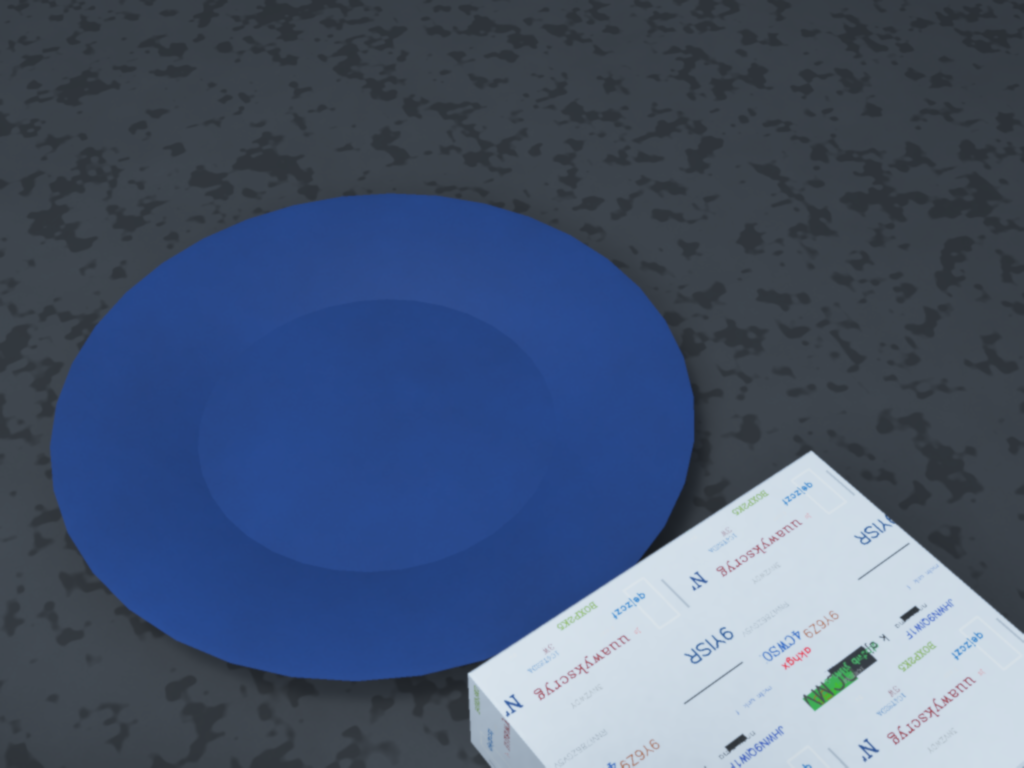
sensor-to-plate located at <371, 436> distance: 463 mm.
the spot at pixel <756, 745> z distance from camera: 352 mm.
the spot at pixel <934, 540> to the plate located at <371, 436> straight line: 180 mm.
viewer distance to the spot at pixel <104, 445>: 450 mm.
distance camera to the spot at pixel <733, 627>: 375 mm.
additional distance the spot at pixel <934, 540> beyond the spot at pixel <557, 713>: 82 mm.
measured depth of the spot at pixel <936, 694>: 362 mm.
